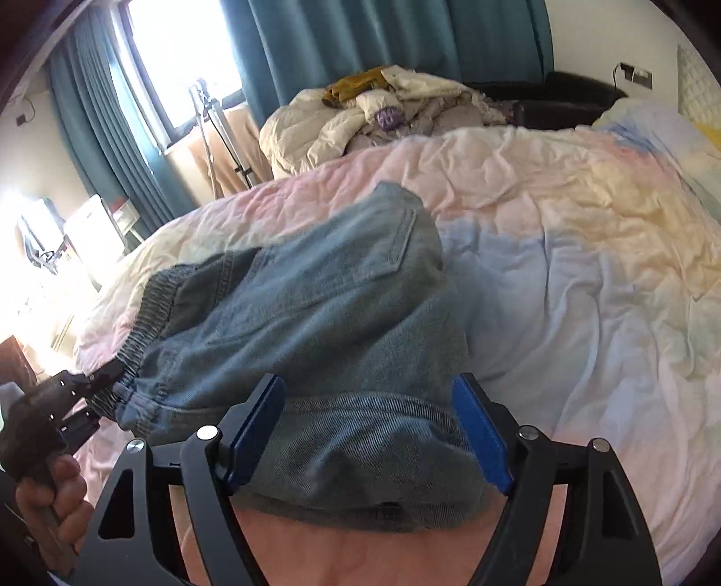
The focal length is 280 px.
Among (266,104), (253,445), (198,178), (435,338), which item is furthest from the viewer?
(198,178)

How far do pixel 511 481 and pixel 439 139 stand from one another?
1.793 ft

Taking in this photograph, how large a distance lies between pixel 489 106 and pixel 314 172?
3.517 feet

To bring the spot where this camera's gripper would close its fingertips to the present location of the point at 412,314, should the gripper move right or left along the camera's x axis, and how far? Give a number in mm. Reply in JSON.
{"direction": "right", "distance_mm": 25}

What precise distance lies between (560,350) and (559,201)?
0.239m

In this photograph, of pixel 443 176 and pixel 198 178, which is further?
pixel 198 178

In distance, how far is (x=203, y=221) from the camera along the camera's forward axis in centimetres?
46.9

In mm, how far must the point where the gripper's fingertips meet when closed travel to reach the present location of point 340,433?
31

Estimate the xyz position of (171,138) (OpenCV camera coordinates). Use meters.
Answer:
(-1.240, -1.039, 1.180)

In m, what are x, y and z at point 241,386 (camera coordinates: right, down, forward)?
(-0.075, 0.050, 0.148)

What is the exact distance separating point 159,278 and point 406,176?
1.194ft

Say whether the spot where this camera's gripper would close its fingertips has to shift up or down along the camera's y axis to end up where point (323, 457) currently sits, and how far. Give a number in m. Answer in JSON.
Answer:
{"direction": "down", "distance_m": 0.038}

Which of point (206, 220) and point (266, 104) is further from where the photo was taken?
point (266, 104)

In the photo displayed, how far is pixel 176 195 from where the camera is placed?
1321 mm

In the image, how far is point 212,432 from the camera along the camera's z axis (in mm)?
67

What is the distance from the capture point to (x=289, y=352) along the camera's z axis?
14.7cm

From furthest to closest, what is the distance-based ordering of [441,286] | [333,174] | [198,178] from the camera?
[198,178], [333,174], [441,286]

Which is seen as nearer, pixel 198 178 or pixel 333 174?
pixel 333 174

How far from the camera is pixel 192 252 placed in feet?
1.383

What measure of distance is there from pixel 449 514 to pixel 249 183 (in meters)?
1.374

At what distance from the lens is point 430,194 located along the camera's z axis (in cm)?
35.7

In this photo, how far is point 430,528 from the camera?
12.8cm

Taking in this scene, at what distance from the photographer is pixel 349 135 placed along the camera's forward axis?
2.752 ft

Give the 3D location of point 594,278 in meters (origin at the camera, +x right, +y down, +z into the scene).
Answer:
(0.249, -0.026, 0.226)

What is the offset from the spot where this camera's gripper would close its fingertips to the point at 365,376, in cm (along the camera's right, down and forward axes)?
(-0.2, 0.3, 1.2)

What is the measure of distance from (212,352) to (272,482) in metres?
0.099

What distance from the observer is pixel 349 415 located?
5.02 inches
